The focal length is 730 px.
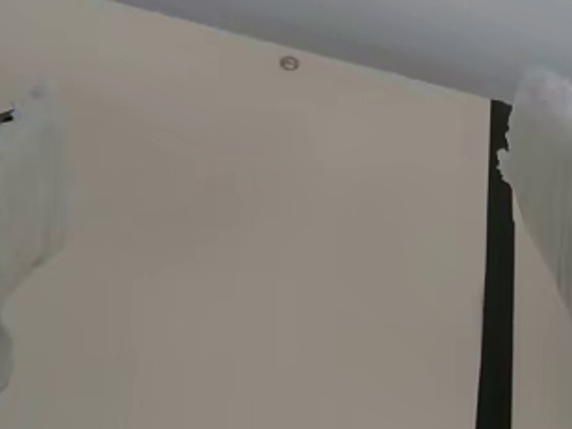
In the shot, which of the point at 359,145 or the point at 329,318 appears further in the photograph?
the point at 359,145

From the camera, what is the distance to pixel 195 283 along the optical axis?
0.441m

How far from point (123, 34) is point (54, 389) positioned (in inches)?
10.61

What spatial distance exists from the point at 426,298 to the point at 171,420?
166mm

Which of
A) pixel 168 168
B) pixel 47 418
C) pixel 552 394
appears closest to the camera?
pixel 47 418

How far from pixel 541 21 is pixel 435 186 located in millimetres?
168

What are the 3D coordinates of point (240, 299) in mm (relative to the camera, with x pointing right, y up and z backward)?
(-26, -49, -438)

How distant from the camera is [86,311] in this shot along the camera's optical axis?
0.422 meters

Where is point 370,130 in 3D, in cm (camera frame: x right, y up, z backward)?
(6.2, 6.1, -52.4)

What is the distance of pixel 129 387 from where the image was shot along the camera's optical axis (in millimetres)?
403

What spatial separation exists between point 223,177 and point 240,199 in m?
0.020

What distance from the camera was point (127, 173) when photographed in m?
0.477

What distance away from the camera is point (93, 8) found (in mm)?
558

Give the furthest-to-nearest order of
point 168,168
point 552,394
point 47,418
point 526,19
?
point 526,19 → point 168,168 → point 552,394 → point 47,418

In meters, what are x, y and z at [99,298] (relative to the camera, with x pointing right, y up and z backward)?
(-0.104, -0.046, -0.427)

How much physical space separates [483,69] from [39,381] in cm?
40.7

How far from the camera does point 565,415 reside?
16.62 inches

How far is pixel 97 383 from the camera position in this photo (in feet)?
1.316

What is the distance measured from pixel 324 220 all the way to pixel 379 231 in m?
0.037

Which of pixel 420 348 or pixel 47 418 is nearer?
pixel 47 418

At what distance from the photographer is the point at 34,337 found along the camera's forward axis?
1.348 feet

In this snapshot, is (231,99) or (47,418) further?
(231,99)

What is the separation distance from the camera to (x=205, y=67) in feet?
1.766
